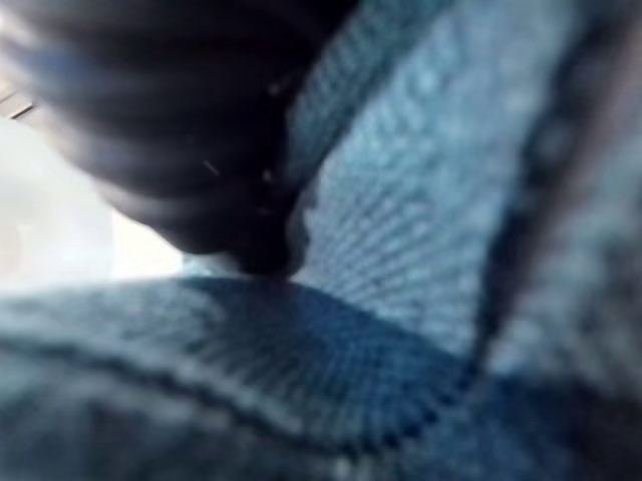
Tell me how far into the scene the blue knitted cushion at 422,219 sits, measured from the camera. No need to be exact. The camera is 2 inches from the blue knitted cushion at 422,219.
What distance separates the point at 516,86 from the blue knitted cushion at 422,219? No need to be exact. I'd say 1 inch.
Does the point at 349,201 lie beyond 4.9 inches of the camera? Nope.
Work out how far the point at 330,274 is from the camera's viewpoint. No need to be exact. I'd estimate 3 inches.
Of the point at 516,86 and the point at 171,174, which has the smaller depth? The point at 516,86.
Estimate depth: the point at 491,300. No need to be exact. 2 inches.
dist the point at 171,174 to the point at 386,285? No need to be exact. Roughly 2 inches.
